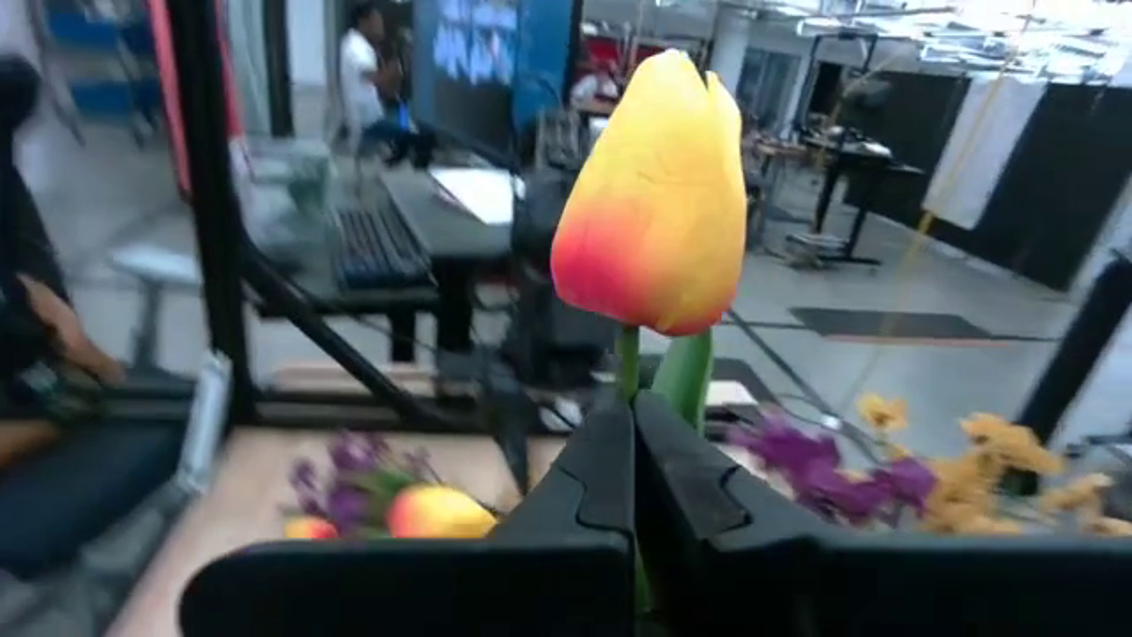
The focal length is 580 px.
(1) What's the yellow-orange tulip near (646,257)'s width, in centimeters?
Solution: 2.9 cm
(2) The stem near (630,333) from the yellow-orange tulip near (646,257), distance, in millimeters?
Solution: 19 mm
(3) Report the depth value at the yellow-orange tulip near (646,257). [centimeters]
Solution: 9.3 cm
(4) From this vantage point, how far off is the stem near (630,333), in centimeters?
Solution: 10.7 cm
